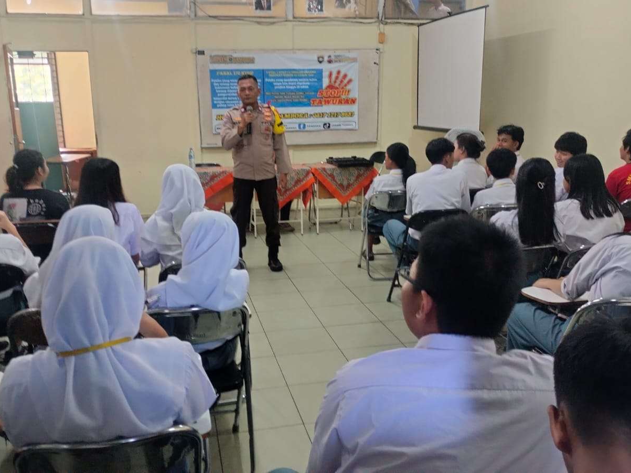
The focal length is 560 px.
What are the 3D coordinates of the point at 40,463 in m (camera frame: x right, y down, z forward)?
(-0.60, 0.50, 1.20)

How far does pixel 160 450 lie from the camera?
1.27m

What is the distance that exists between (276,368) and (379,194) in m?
1.93

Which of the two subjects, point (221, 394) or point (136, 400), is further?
point (221, 394)

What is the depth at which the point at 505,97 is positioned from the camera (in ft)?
21.2

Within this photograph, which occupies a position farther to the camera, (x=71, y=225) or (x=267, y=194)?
(x=267, y=194)

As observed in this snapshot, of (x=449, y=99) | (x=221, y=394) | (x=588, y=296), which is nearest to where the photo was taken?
(x=588, y=296)

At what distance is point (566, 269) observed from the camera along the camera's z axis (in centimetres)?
285

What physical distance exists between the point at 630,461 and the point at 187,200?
2.71m

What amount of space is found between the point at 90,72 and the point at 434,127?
416 centimetres

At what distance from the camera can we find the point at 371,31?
7.10m

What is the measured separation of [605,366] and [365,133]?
6.75 m

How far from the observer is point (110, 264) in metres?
1.41

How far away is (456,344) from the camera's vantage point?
3.49ft

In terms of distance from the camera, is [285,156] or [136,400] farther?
[285,156]

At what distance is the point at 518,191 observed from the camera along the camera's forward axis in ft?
9.49

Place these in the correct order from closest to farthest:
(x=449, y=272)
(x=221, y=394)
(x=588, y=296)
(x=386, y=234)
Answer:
(x=449, y=272) → (x=588, y=296) → (x=221, y=394) → (x=386, y=234)

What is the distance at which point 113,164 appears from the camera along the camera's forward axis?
10.1ft

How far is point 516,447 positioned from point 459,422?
0.11 meters

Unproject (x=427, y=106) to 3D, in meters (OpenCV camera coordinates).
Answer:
(1.40, -1.63, 7.00)

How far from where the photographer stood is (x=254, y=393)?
2789mm

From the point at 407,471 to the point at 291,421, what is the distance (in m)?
1.67

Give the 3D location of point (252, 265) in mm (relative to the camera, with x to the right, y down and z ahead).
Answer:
(-578, 264, 5033)
